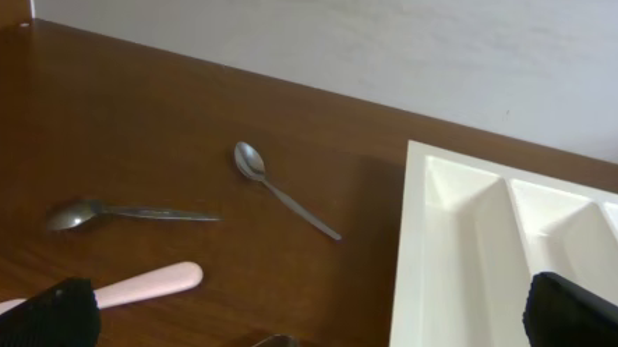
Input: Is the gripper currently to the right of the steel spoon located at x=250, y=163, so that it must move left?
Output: Yes.
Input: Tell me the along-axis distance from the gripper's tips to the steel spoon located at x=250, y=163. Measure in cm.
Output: 31.2 cm.
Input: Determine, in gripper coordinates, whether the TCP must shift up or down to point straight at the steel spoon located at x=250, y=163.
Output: Down.
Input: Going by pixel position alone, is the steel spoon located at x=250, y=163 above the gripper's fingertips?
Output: Yes.
